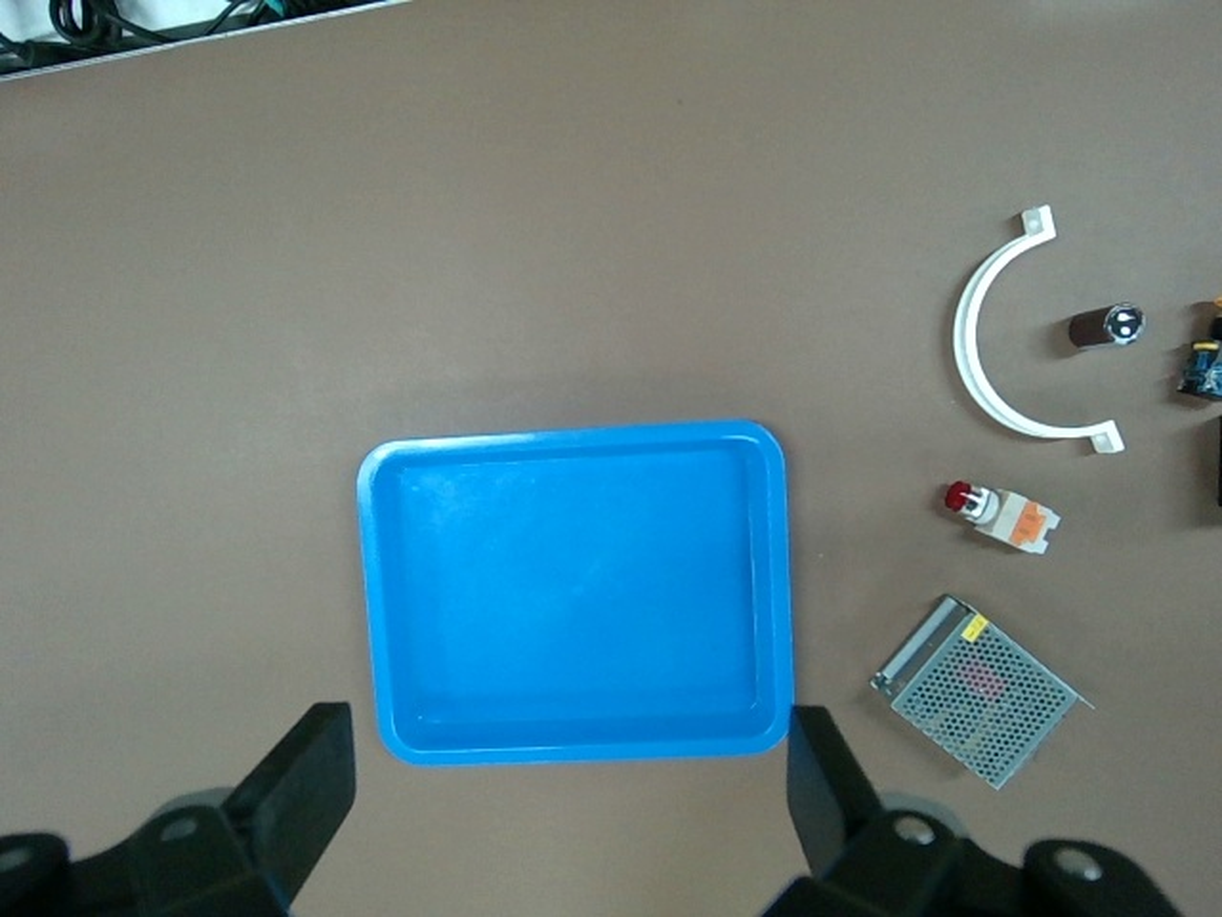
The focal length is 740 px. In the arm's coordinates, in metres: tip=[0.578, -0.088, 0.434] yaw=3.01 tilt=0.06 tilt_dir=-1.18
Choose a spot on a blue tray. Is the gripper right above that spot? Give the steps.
Blue tray: at (579, 587)
Where the gripper would land: (622, 524)
Offset right in the picture: about -0.036 m
Offset up in the picture: about -0.050 m
Picture right, in the arm's axes = (cos(yaw), sin(yaw)) = (cos(3.01), sin(3.01)) = (-0.991, 0.131)
Picture up, in the arm's axes = (-sin(yaw), cos(yaw)) = (-0.131, -0.991)
Move = offset right * picture right + offset up * picture up = -0.036 * (-0.991, 0.131) + (-0.050) * (-0.131, -0.991) = (0.042, 0.045) m
Target = tip + move = (0.578, -0.088) + (0.042, 0.045) = (0.620, -0.043) m
Distance to move = sqrt(0.042^2 + 0.045^2) = 0.062 m
Lined up (within 0.02 m)? 0.062 >= 0.02, so no
